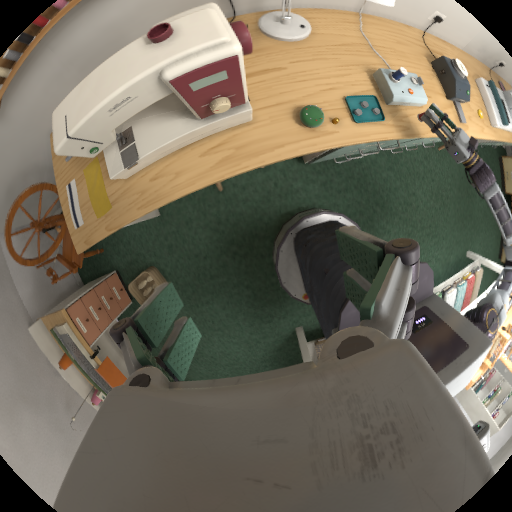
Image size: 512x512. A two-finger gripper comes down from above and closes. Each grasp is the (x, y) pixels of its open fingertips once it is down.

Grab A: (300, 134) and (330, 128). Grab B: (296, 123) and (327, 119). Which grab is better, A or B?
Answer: B

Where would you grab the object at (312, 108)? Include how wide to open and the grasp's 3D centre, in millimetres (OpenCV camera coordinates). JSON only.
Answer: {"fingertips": [[297, 108], [324, 127]], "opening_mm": 85, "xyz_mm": [144, -362, 408]}

